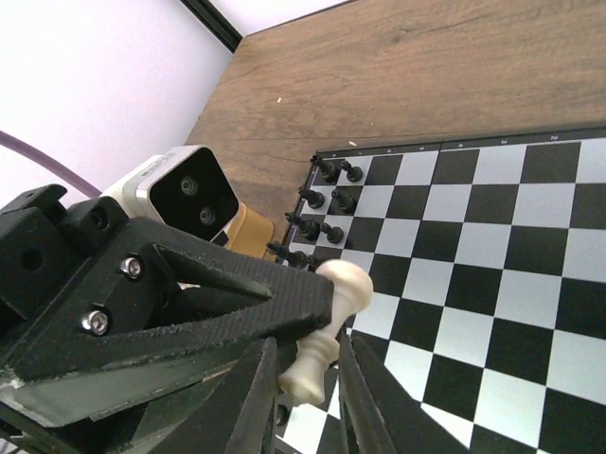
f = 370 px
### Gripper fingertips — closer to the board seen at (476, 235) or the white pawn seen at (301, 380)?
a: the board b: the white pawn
b

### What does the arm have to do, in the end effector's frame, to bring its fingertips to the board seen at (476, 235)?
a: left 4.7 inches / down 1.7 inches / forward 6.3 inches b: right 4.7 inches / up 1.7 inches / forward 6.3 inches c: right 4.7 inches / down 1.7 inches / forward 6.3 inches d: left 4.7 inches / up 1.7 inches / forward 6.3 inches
c

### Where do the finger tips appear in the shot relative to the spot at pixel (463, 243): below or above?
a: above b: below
b

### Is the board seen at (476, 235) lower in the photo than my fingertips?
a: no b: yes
a

